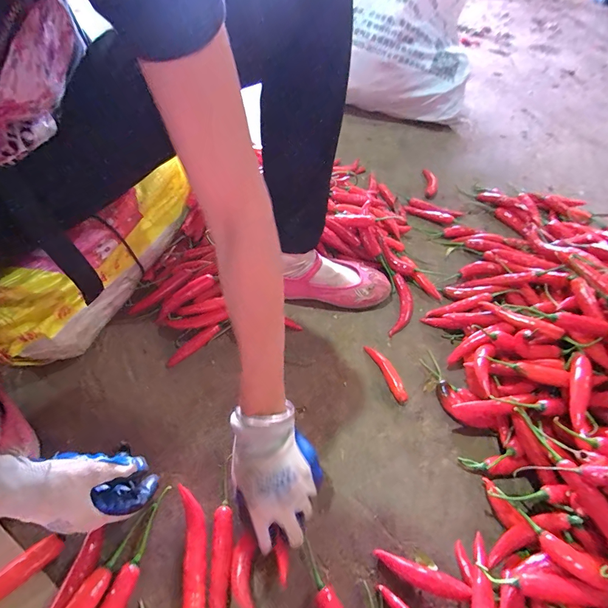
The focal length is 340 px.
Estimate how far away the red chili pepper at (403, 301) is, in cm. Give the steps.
Opposite edges: (397, 273), (393, 336)
Actual size ≈ 10.8 cm
Size in the image = √((397 − 393)² + (336 − 273)²) = 63 px
Distance = focal length × actual size / size in the image = 340 × 10.8 / 63 = 58.3 cm
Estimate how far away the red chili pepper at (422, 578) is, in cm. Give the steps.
Opposite edges: (374, 555), (471, 592)
Actual size ≈ 11.5 cm
Size in the image = √((471 − 374)² + (592 − 555)²) = 104 px
Distance = focal length × actual size / size in the image = 340 × 11.5 / 104 = 37.6 cm
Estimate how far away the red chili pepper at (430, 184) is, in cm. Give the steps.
Opposite edges: (426, 169), (429, 199)
Actual size ≈ 7.2 cm
Size in the image = √((429 − 426)² + (199 − 169)²) = 30 px
Distance = focal length × actual size / size in the image = 340 × 7.2 / 30 = 81.6 cm
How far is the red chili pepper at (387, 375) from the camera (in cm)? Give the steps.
Opposite edges: (367, 346), (403, 404)
Actual size ≈ 10.4 cm
Size in the image = √((403 − 367)² + (404 − 346)²) = 68 px
Distance = focal length × actual size / size in the image = 340 × 10.4 / 68 = 52.0 cm
